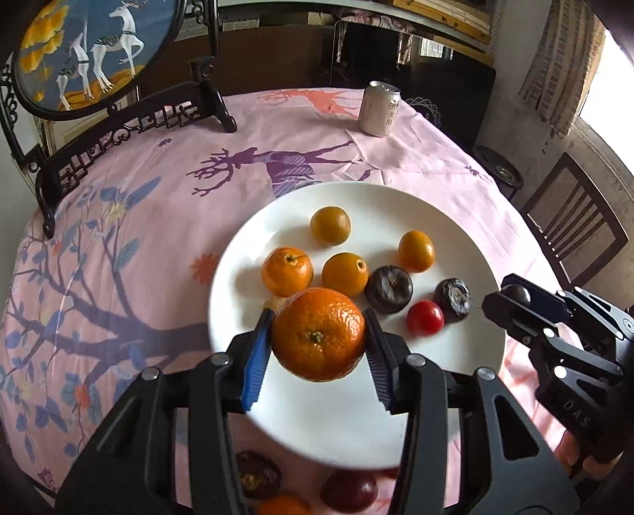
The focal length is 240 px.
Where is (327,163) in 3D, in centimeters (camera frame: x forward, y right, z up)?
(31.2, 1.4, 11.8)

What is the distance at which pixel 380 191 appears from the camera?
0.246 metres

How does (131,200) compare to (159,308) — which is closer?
(159,308)

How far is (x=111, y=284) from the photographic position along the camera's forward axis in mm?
186

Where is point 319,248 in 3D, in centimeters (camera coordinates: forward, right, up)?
(22.5, 0.2, 0.3)

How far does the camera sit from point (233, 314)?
0.555ft

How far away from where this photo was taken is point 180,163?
0.295 metres

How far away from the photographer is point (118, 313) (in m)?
0.171

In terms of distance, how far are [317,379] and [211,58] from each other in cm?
46.1

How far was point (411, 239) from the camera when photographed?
0.679 feet

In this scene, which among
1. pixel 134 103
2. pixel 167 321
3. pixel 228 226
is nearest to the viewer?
pixel 167 321

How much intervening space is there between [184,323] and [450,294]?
8.95 inches

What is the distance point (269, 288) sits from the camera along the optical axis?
7.15 inches

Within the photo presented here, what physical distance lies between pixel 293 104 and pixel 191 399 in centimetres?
50.8

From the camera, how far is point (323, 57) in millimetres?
788

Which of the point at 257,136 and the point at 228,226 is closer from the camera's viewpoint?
the point at 228,226

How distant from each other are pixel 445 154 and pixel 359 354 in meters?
0.396

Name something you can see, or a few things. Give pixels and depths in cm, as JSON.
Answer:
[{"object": "mandarin", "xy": [317, 334], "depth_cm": 9.5}]
